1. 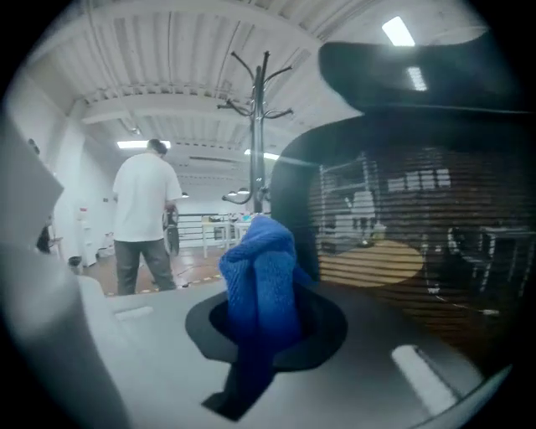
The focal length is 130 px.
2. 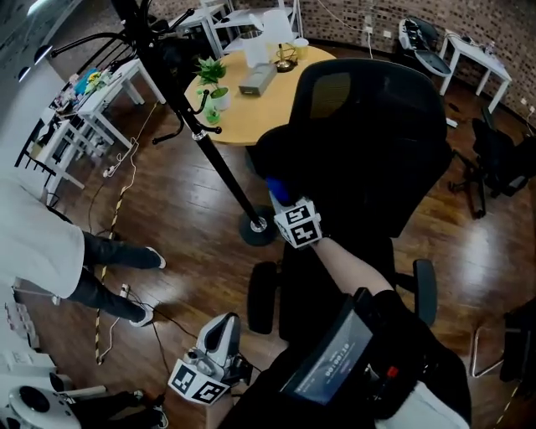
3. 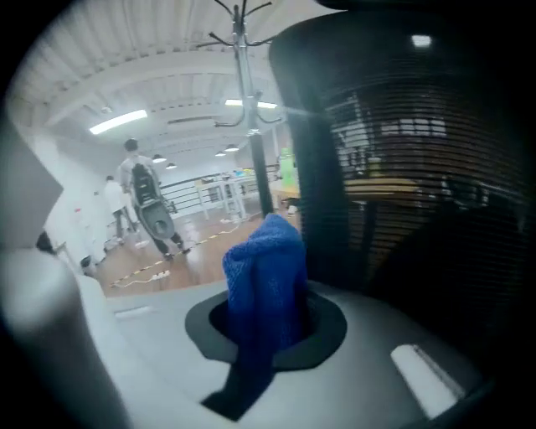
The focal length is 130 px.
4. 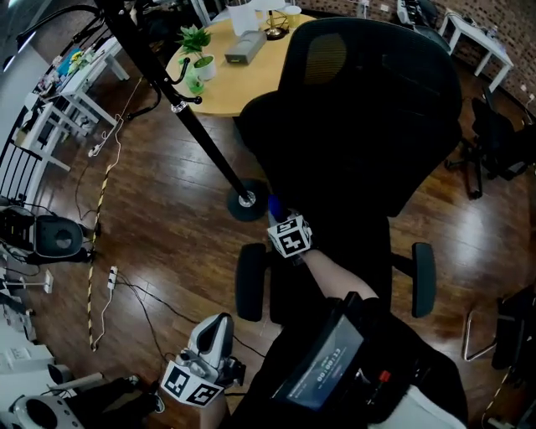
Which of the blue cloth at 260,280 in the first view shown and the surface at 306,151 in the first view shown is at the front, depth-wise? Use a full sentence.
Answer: Of the blue cloth at 260,280 in the first view shown and the surface at 306,151 in the first view shown, the lower depth value goes to the blue cloth at 260,280 in the first view shown.
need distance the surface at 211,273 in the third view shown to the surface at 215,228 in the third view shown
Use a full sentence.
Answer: The segment joining the surface at 211,273 in the third view shown and the surface at 215,228 in the third view shown has a length of 115.2 cm.
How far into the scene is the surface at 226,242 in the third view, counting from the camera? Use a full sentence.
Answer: The range from the camera to the surface at 226,242 in the third view is 166.4 cm.
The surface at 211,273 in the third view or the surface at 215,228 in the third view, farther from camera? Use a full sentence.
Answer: Of the surface at 211,273 in the third view and the surface at 215,228 in the third view, the one with the larger depth is the surface at 215,228 in the third view.
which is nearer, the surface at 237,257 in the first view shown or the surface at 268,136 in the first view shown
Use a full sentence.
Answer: From the camera's viewpoint, the closer of the surface at 237,257 in the first view shown and the surface at 268,136 in the first view shown is the surface at 237,257 in the first view shown.
